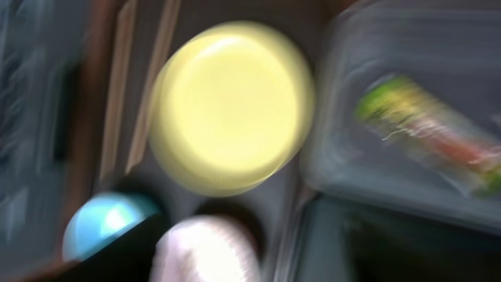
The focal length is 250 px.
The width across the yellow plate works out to 8.8 in.
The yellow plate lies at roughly 12.0 in from the camera.
